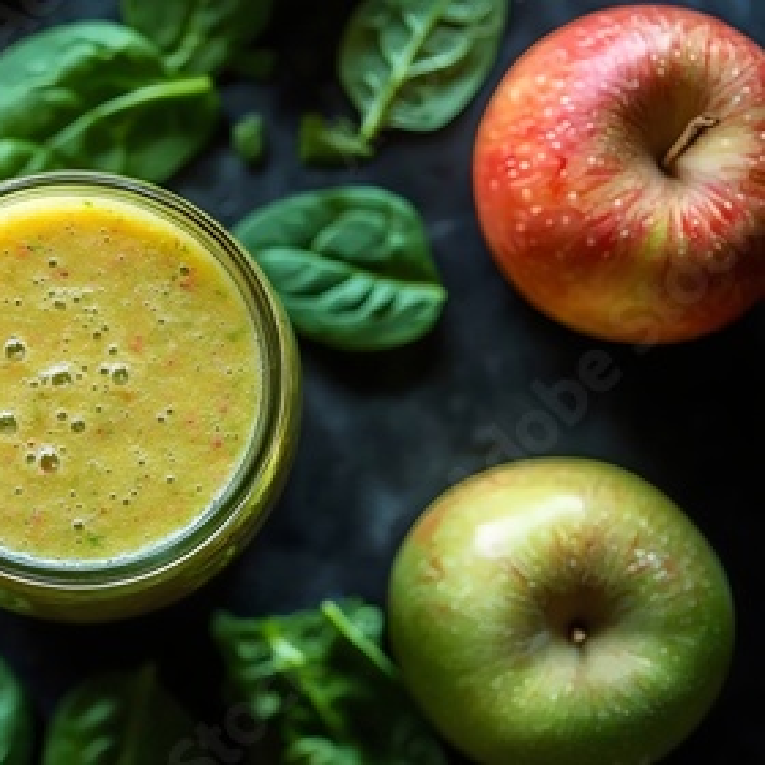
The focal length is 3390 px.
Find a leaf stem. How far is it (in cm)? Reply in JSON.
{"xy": [132, 105], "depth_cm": 71.8}
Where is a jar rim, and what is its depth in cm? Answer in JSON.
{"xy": [178, 542], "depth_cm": 66.6}
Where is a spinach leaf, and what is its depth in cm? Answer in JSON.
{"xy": [80, 110], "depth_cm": 72.0}
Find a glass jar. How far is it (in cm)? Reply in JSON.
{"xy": [80, 392], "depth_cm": 67.0}
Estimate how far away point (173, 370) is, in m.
0.67
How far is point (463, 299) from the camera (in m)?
0.73
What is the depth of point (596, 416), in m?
0.72
